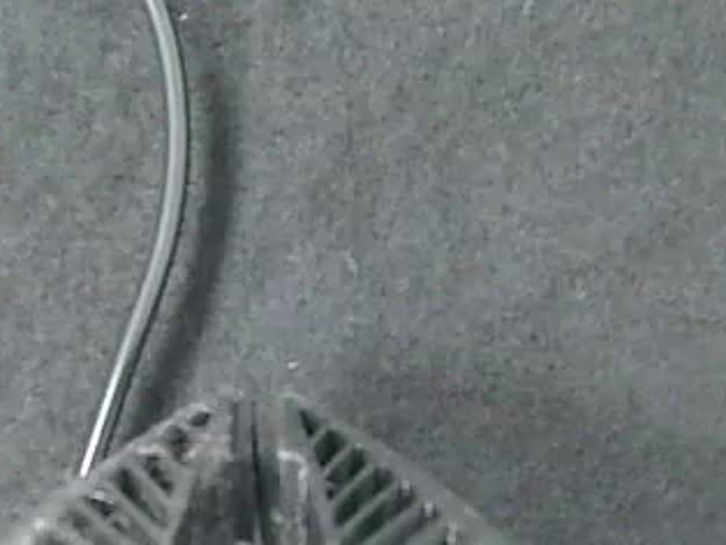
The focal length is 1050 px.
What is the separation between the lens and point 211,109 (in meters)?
0.140

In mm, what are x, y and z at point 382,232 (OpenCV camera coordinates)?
(3, -5, 138)

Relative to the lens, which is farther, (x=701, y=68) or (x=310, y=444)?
(x=701, y=68)

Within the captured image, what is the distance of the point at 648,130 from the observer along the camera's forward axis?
137 millimetres

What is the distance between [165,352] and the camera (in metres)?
0.138

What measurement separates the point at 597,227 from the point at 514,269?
0.039ft

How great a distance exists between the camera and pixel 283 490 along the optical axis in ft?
0.385

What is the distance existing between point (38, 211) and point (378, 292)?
0.155ft

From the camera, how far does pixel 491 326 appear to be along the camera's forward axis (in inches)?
5.35

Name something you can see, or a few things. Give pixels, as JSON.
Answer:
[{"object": "black cable", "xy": [176, 135]}]

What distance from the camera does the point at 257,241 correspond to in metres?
0.138

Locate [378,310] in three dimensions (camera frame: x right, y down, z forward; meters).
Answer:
(0.002, 0.005, 0.137)

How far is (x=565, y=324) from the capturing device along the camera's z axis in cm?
13.5

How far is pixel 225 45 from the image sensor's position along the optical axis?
141 millimetres

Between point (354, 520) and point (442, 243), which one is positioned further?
point (442, 243)

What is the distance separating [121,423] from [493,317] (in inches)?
1.99

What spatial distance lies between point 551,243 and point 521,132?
15 mm
